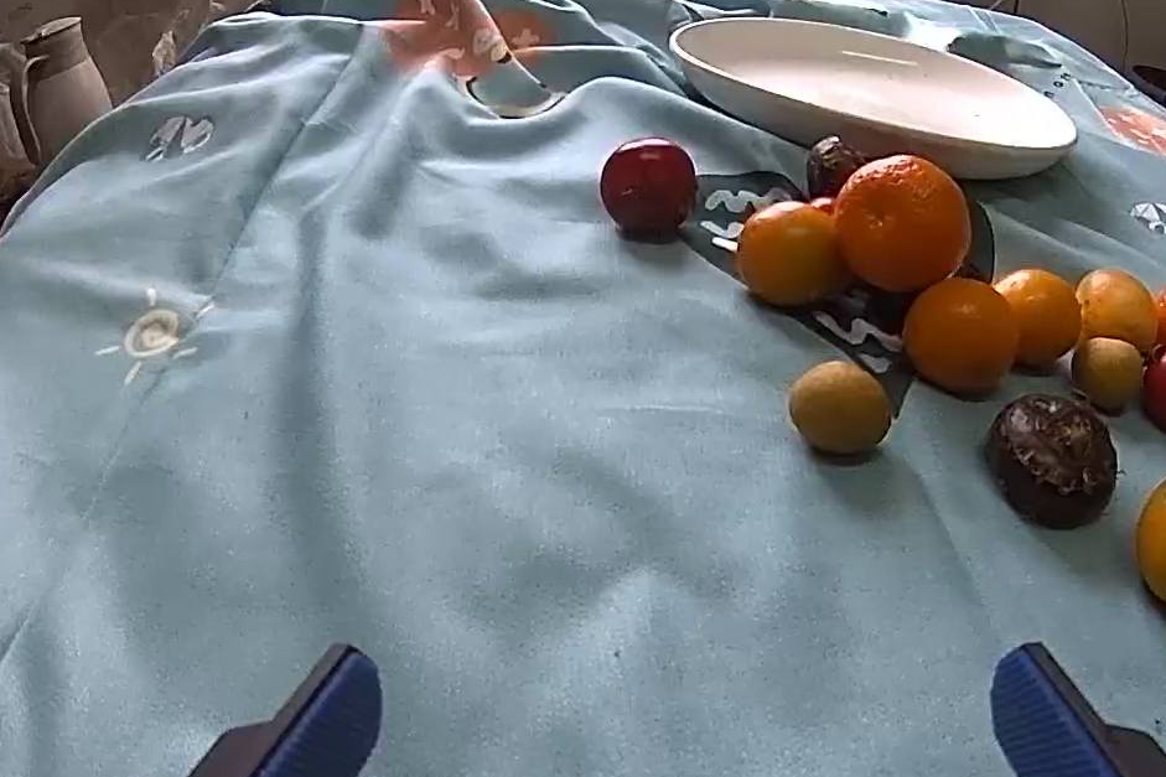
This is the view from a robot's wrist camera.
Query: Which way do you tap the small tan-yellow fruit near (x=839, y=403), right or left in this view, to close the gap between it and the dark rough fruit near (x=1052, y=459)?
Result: right
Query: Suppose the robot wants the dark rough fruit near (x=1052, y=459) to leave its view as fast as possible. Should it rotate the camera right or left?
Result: left
